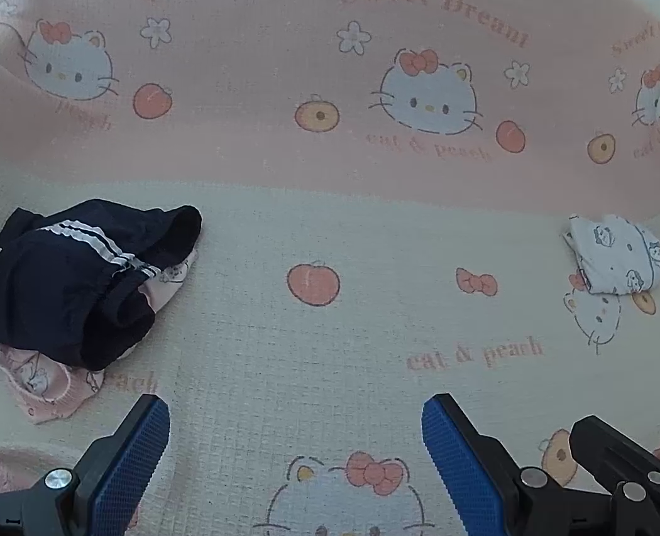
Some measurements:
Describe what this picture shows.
A gripper with two blue-padded fingers is above pink and cream bedding printed with cartoon cats and fruit, with a dark navy garment and pink cloth on the left and a folded white printed cloth on the right.
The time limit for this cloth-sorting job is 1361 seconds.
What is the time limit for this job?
1361 seconds
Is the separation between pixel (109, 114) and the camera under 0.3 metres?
no
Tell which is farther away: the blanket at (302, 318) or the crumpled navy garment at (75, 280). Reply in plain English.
It's the blanket.
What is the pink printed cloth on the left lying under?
The navy garment
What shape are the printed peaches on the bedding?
The printed peaches are roundish.
